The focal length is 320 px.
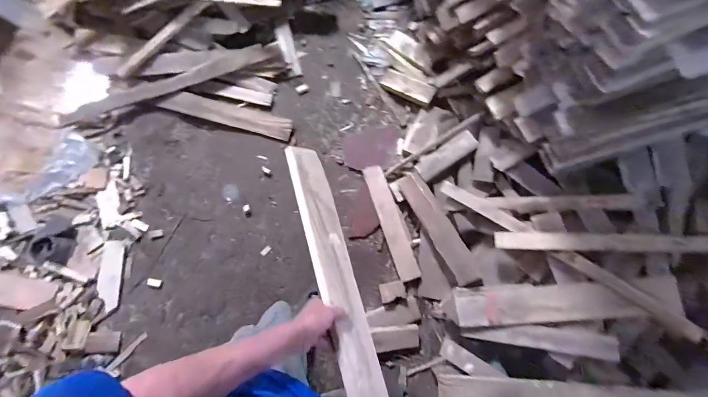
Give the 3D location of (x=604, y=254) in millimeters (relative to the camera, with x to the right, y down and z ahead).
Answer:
(930, 209, 1177)

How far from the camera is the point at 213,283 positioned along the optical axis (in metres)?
1.389

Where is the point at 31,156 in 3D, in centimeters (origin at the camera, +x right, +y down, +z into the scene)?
(-147.7, -19.1, 144.1)

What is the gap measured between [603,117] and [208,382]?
1215mm

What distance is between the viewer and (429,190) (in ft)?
4.430

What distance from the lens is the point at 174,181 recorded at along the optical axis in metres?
1.499

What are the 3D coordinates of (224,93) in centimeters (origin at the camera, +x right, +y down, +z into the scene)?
(-62.7, -50.7, 152.2)

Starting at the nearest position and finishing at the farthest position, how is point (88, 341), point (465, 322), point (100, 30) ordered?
point (465, 322) → point (88, 341) → point (100, 30)

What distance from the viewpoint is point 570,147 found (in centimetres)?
108.0

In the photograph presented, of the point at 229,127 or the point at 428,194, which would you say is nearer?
the point at 428,194

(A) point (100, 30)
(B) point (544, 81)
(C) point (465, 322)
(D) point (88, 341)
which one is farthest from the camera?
(A) point (100, 30)

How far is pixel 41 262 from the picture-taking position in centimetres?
134.7

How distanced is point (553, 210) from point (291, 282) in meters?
1.090

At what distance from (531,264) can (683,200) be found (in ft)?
1.691

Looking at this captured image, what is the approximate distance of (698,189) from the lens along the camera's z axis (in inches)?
43.93

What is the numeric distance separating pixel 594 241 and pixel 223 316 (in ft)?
4.919

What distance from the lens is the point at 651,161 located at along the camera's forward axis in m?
1.079

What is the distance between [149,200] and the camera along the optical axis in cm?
148.8

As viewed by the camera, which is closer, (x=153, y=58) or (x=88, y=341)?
(x=88, y=341)

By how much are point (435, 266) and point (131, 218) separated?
1394 mm

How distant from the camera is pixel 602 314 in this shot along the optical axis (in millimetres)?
1099

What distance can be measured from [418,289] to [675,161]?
3.306ft

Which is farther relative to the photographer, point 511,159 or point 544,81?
point 511,159
